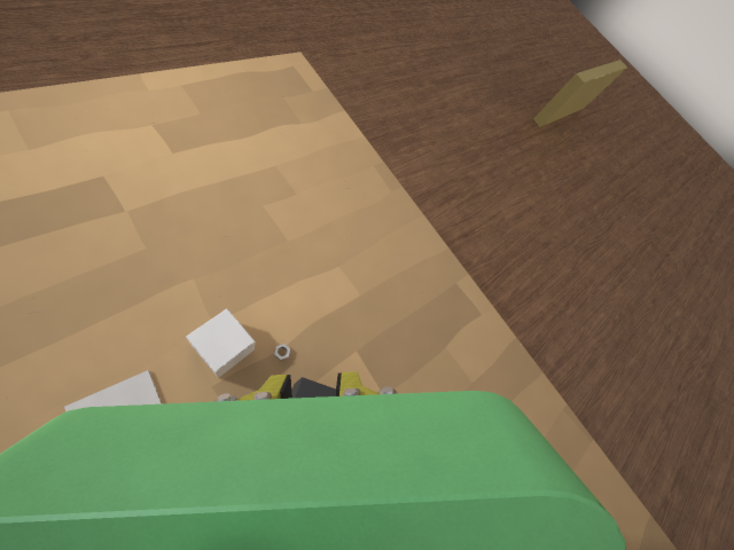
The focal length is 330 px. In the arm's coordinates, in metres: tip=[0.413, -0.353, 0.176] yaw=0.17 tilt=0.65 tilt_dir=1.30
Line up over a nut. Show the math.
Nut: at (282, 346)
Spot straight below the gripper: (275, 409)
Gap right in the image ≈ 0.002 m
Gap up in the image ≈ 0.067 m
Image right, in the arm's axes = (cos(yaw), sin(yaw)) = (cos(0.17), sin(0.17)) = (0.986, 0.169)
Image up, in the arm's axes = (-sin(yaw), cos(yaw)) = (-0.169, 0.986)
Move = gap right × image right + gap up × image up = 0.002 × (0.986, 0.169) + 0.067 × (-0.169, 0.986) = (-0.009, 0.066) m
Target = tip + move = (0.413, -0.353) + (-0.009, 0.066) = (0.404, -0.287) m
Distance to move = √((-0.009)² + 0.066²) = 0.067 m
Lined up before moving (within 0.02 m)? 0.067 ≥ 0.02, so no
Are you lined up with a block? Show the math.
Block: at (221, 343)
Spot straight below the gripper: (275, 409)
Gap right in the image ≈ -0.060 m
Gap up in the image ≈ 0.061 m
Image right, in the arm's axes = (cos(yaw), sin(yaw)) = (cos(0.17), sin(0.17)) = (0.986, 0.169)
Image up, in the arm's axes = (-sin(yaw), cos(yaw)) = (-0.169, 0.986)
Move = gap right × image right + gap up × image up = -0.060 × (0.986, 0.169) + 0.061 × (-0.169, 0.986) = (-0.069, 0.050) m
Target = tip + move = (0.413, -0.353) + (-0.069, 0.050) = (0.344, -0.303) m
Distance to move = √((-0.069)² + 0.050²) = 0.085 m
Lined up (within 0.02 m)? 0.085 ≥ 0.02, so no
